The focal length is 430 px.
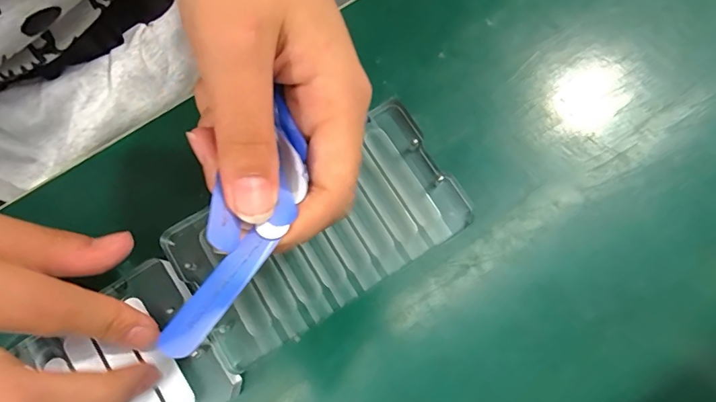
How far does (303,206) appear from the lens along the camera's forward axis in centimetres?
13.8

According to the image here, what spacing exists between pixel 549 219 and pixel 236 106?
0.486 feet

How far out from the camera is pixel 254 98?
5.12 inches

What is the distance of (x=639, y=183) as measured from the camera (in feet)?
0.662

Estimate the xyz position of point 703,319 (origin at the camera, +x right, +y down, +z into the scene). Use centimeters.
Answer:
(15.2, 5.2, 18.9)

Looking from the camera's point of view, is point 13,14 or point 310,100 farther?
point 13,14

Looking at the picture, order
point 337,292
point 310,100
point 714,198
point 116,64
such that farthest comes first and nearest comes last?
point 116,64 → point 714,198 → point 337,292 → point 310,100

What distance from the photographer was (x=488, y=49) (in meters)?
0.219

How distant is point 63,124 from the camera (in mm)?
291

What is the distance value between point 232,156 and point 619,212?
0.175m

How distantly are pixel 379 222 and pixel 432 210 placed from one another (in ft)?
0.079

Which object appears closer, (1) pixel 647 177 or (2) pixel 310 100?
(2) pixel 310 100

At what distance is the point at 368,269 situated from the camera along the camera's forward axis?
182mm

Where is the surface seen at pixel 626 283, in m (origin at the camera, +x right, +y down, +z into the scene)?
(0.119, 0.037, 0.190)

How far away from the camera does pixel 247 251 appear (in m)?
0.130

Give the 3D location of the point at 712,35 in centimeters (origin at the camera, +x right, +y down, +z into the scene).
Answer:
(18.0, -8.4, 21.9)

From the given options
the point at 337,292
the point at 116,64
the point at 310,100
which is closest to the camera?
the point at 310,100

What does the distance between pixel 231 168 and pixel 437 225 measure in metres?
0.095

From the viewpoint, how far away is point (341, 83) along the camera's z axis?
13.8cm

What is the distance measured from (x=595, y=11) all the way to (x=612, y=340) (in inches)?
6.41

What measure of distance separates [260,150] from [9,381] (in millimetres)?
93

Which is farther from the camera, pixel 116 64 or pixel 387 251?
pixel 116 64

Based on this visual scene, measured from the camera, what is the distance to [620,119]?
207 mm
